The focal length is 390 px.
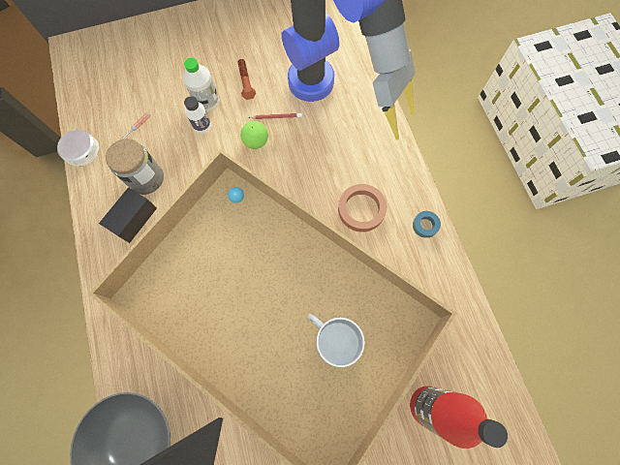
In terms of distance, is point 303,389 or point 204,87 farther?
point 204,87

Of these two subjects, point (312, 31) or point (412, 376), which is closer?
point (412, 376)

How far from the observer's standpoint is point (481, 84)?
80.59 inches

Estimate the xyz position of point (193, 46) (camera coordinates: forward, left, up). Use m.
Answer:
(1.055, 0.312, 0.498)

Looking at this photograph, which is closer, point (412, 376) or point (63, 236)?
point (412, 376)

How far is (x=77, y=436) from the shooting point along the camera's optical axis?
72.1 cm

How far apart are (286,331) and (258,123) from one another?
0.474 meters

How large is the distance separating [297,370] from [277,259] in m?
0.236

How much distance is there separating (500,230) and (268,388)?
143.1 cm

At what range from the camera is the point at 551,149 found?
1.624 meters

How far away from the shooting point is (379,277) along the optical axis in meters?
0.853

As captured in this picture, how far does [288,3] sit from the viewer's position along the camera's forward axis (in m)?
1.094

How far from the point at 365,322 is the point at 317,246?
192 mm

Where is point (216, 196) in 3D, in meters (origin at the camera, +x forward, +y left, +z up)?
(0.917, 0.217, 0.084)

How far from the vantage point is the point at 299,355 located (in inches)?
31.76

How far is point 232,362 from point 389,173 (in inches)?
21.54

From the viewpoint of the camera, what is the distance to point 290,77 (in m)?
0.977

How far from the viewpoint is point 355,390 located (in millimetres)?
784

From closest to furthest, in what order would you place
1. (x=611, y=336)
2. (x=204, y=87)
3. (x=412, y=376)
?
(x=412, y=376), (x=204, y=87), (x=611, y=336)

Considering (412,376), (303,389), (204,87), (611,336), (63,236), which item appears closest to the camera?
(412,376)

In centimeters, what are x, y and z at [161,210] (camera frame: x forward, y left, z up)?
(91.2, 34.3, 5.0)

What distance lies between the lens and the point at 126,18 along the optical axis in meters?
1.087

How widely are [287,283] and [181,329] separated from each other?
240 millimetres
